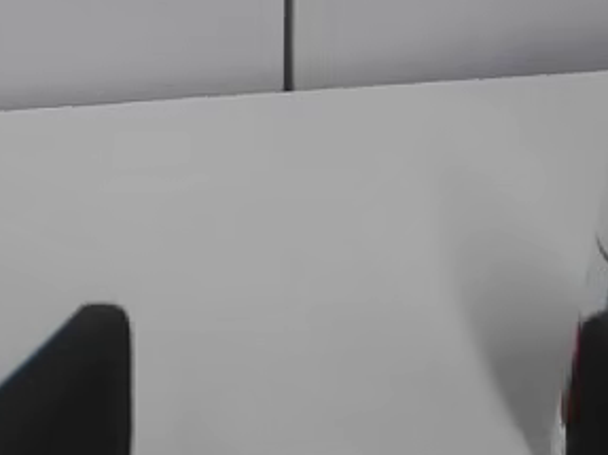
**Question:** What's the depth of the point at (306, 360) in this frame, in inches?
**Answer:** Approx. 18.0 in

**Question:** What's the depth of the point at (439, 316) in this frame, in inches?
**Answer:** Approx. 18.8 in

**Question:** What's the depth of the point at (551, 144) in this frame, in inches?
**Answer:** Approx. 23.3 in

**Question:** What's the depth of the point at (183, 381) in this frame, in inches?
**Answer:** Approx. 17.6 in

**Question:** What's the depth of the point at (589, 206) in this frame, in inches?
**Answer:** Approx. 21.5 in

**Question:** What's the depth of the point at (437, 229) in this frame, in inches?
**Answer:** Approx. 20.9 in

